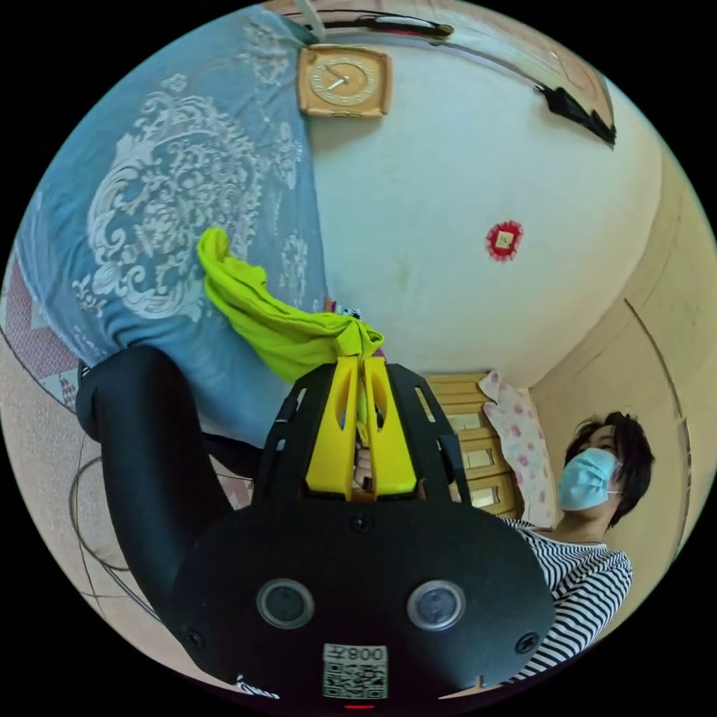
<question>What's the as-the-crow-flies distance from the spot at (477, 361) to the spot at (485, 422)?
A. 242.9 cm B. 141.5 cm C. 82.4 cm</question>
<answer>C. 82.4 cm</answer>
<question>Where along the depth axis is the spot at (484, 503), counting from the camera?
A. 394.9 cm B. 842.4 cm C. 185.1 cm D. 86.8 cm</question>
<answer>C. 185.1 cm</answer>
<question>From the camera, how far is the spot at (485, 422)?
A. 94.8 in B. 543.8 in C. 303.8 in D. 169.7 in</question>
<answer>A. 94.8 in</answer>
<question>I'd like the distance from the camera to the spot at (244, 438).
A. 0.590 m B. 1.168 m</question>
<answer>A. 0.590 m</answer>
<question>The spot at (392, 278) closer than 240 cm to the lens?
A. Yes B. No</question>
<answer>A. Yes</answer>
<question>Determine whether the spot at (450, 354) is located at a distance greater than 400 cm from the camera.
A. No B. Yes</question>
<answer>A. No</answer>
